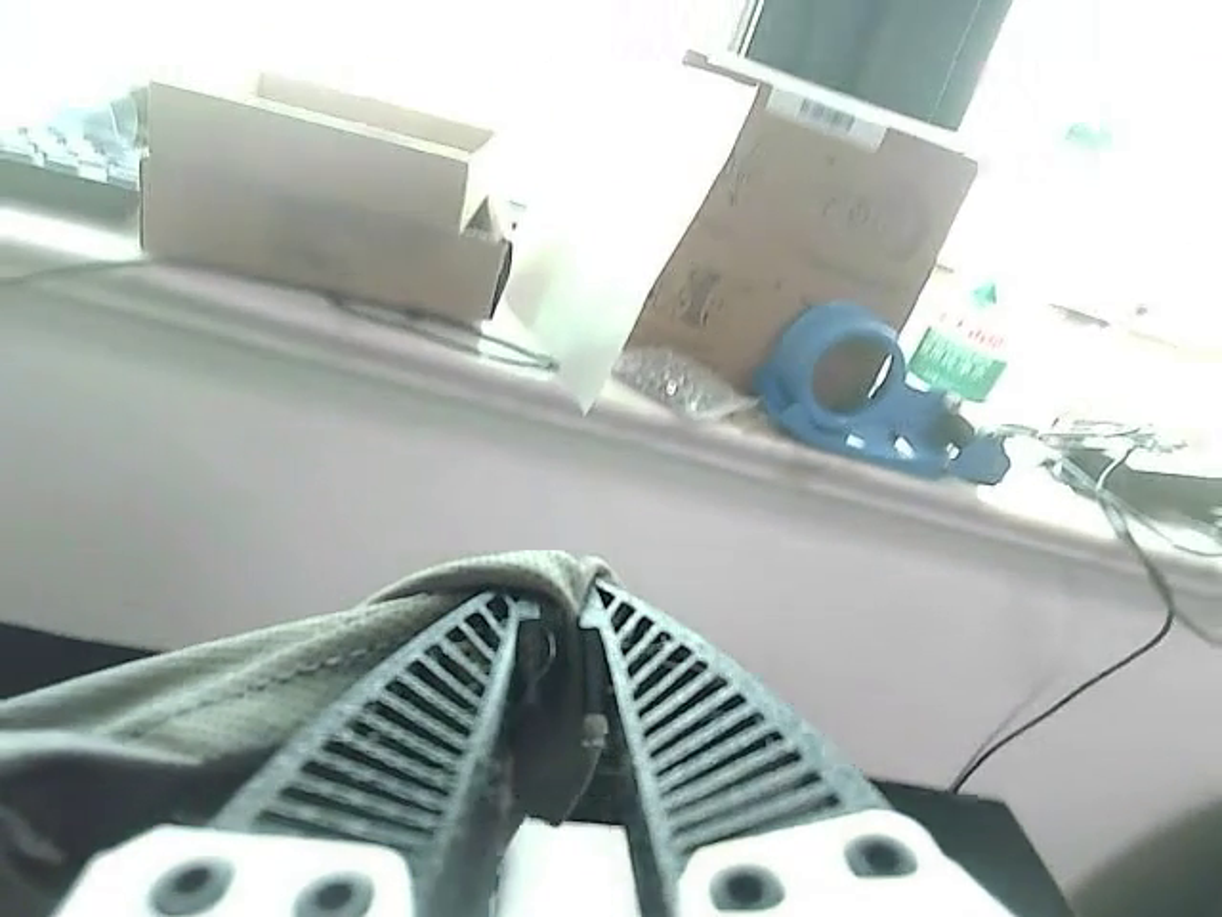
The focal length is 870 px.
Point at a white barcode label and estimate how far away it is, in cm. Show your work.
Pixel: (812, 113)
Edge pixels: (769, 96), (881, 141)
Size in pixels = sqrt((881 - 769)**2 + (141 - 96)**2) = 121 px
Real size ~ 8.7 cm
Distance = focal length * real size / size in pixels = 870 * 8.7 / 121 = 62.6 cm
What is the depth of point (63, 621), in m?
0.57
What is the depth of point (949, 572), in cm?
61.9
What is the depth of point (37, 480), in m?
0.54
